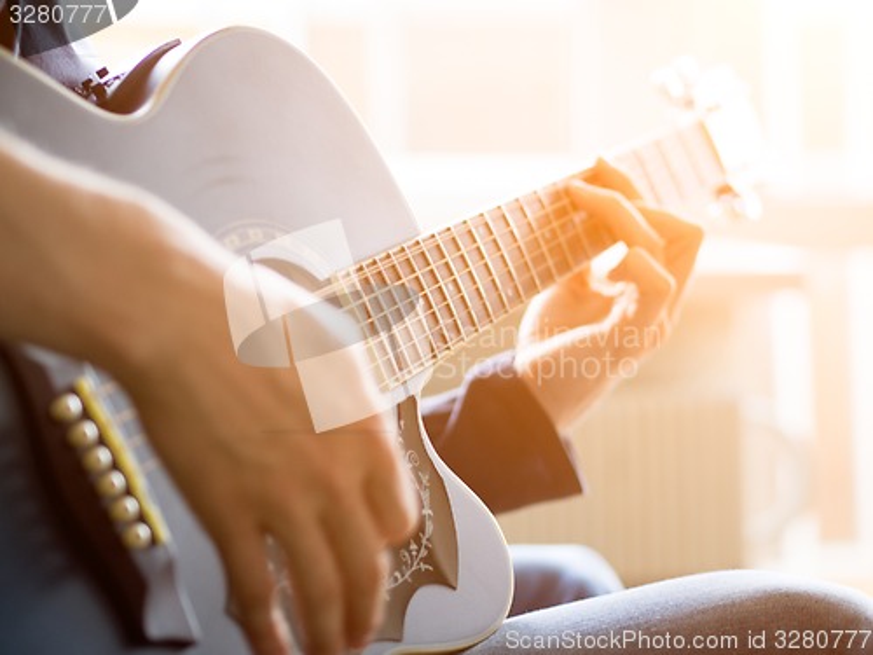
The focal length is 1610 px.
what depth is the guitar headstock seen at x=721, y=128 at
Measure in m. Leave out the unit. 1.200
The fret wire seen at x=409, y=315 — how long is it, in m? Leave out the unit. 0.065
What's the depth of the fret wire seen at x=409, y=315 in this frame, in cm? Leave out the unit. 86.2
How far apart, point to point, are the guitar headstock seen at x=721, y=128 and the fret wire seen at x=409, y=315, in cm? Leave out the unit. 43.1
